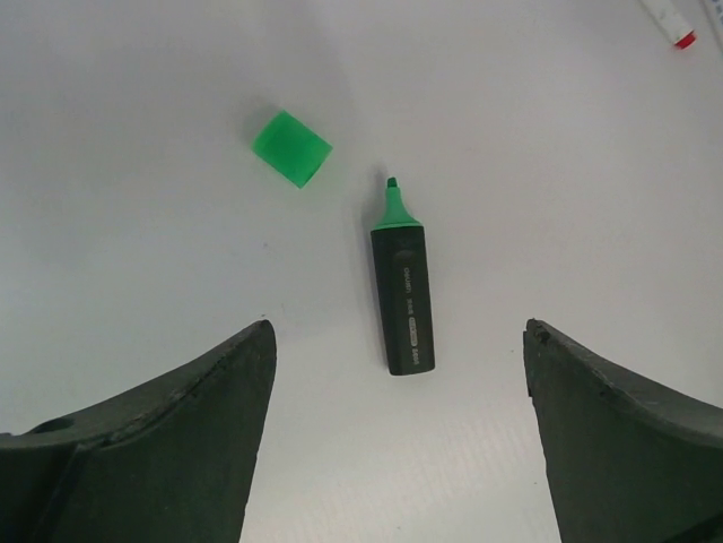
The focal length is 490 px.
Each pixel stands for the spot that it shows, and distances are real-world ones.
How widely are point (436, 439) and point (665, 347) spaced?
15.7cm

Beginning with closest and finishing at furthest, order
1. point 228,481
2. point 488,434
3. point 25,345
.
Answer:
point 228,481 → point 25,345 → point 488,434

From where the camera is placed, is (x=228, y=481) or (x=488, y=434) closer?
(x=228, y=481)

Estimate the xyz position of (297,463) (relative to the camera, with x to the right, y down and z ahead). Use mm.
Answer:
(-30, 92, 236)

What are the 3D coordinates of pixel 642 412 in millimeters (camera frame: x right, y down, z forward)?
(46, 23, 76)

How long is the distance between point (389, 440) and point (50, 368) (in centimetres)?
15.7

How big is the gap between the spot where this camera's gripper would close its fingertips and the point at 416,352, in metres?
0.095

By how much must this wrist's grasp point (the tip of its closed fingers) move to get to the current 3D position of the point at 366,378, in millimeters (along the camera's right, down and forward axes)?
(-9, 36, 98)

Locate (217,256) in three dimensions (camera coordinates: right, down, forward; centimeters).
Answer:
(-6.8, -0.7, 23.9)

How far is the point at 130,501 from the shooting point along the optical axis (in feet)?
0.241

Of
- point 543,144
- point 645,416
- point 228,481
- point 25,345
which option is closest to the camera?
point 645,416

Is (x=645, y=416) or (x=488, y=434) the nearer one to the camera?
(x=645, y=416)

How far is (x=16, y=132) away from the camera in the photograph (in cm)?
22.8

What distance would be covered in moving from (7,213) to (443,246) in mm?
202

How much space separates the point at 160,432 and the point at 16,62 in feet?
0.742

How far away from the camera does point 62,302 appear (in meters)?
0.225

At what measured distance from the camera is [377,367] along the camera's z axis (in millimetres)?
248

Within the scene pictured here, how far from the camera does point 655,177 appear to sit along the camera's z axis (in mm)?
292

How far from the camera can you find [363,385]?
9.68 inches

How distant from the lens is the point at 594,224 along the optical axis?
0.281m

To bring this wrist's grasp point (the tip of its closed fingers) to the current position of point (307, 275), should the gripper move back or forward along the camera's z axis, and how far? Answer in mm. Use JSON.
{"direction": "forward", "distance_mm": 97}

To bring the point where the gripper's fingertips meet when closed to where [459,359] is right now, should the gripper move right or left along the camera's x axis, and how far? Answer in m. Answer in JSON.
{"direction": "right", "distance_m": 0.041}

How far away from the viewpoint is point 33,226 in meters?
0.226

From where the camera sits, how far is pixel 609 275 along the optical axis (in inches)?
10.99

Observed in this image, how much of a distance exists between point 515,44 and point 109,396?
0.285m

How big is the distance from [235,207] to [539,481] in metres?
0.217

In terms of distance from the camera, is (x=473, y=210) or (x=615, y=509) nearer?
(x=615, y=509)
